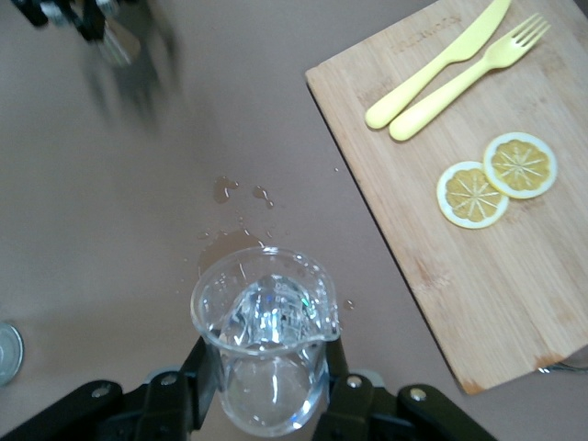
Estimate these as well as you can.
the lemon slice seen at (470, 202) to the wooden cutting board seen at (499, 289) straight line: 76mm
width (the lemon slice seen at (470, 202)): 59mm
